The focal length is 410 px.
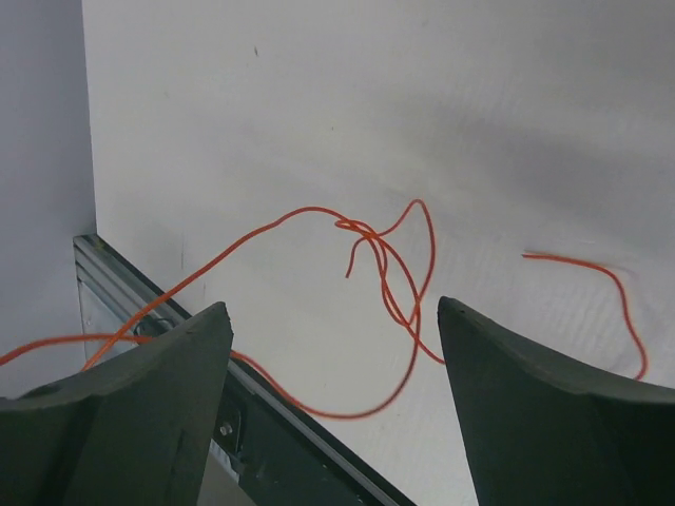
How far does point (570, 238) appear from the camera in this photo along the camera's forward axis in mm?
195

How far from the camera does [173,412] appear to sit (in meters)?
0.095

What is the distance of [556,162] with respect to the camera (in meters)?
0.191

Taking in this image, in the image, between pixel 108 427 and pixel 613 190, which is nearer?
pixel 108 427

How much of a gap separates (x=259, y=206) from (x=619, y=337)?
9.96 inches

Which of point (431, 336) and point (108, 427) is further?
point (431, 336)

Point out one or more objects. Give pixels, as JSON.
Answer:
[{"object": "cables", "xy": [364, 233]}]

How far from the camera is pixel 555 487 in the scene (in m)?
0.072

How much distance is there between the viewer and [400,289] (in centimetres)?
26.4

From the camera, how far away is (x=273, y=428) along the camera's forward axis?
38.8 centimetres

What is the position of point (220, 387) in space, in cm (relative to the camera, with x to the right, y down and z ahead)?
(-3.9, 4.2, 13.5)

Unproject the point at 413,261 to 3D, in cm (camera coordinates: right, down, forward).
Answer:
(4.6, 0.2, 25.3)

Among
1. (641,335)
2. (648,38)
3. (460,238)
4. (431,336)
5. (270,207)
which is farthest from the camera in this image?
(270,207)

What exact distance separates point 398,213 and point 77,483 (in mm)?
213

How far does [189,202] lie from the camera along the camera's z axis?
1.298ft

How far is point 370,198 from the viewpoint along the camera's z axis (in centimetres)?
26.2

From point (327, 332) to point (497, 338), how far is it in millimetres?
223

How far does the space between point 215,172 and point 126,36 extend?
0.181 metres
